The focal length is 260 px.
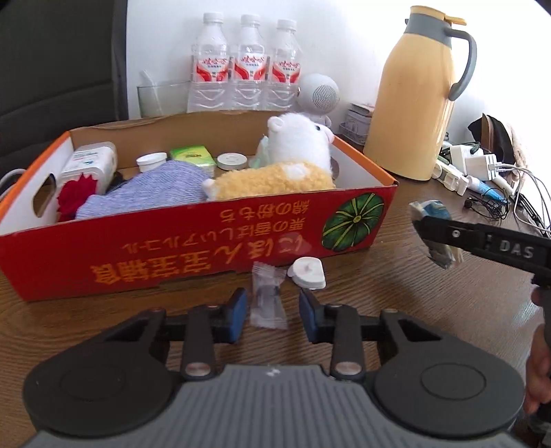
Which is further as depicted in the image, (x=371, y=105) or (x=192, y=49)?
(x=371, y=105)

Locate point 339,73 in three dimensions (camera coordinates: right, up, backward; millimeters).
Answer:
(138, 334, -461)

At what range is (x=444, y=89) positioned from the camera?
0.963ft

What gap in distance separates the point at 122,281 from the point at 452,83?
1.616 feet

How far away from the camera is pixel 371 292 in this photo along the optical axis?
19.6 cm

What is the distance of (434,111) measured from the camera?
0.32 m

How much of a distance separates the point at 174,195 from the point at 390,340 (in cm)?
18.3

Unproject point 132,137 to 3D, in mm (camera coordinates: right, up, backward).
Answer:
(-191, 125, -292)

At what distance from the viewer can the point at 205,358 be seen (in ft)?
0.21

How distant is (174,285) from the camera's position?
178mm

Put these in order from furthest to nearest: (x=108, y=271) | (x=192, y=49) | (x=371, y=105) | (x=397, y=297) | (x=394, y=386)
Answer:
(x=371, y=105), (x=192, y=49), (x=397, y=297), (x=108, y=271), (x=394, y=386)

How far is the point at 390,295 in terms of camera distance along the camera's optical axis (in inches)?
7.68

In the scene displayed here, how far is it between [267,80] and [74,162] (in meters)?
0.33

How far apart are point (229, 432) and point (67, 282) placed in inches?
6.69

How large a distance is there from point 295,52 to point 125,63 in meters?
0.29

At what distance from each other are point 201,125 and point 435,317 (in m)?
0.35

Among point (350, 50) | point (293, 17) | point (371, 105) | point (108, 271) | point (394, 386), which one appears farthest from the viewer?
point (371, 105)

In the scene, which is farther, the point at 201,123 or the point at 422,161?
the point at 422,161

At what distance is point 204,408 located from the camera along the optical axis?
0.04m

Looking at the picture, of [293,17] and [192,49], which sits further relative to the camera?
[293,17]

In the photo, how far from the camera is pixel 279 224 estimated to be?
174 millimetres

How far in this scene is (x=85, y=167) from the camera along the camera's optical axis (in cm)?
22.3

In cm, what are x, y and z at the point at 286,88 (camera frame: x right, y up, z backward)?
(2.1, 24.6, -39.5)
